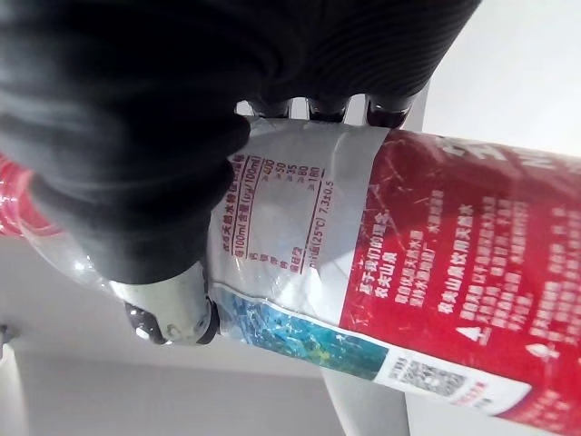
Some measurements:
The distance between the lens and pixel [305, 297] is 76 millimeters.
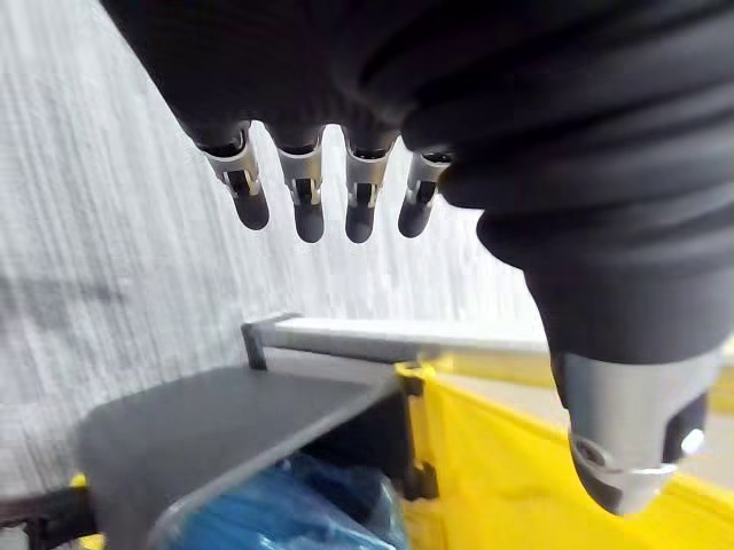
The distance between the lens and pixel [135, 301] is 494 millimeters.
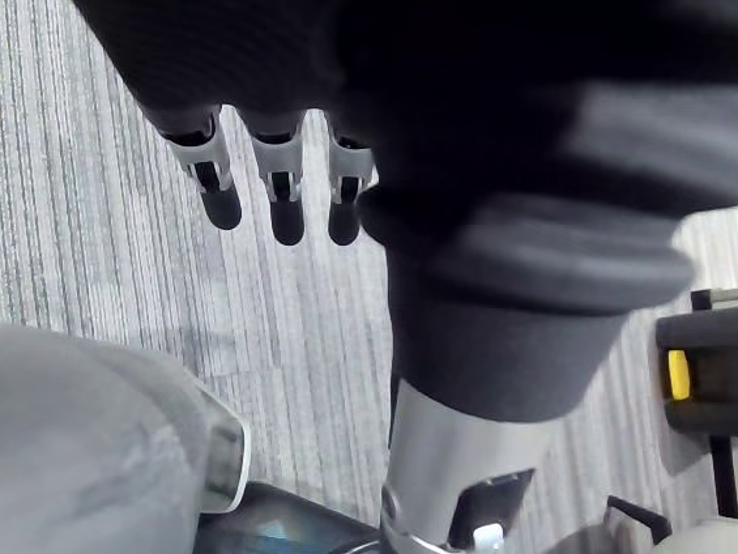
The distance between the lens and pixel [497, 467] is 76 millimeters.
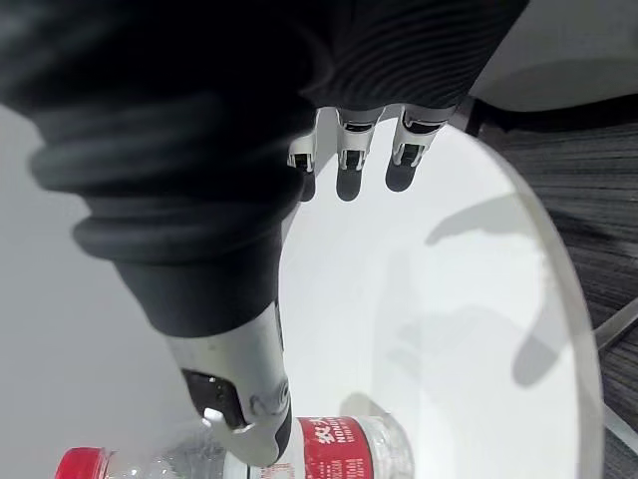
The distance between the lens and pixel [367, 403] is 241 millimeters.
